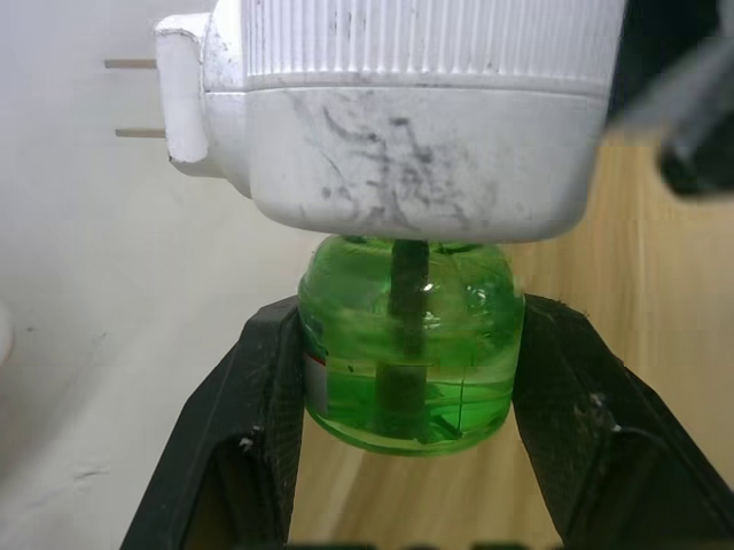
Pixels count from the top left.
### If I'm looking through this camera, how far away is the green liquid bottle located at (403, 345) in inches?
Roughly 2.8 inches from the viewpoint.

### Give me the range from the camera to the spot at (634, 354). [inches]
Maybe 10.7 inches.

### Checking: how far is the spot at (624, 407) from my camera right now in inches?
Close to 2.4 inches.

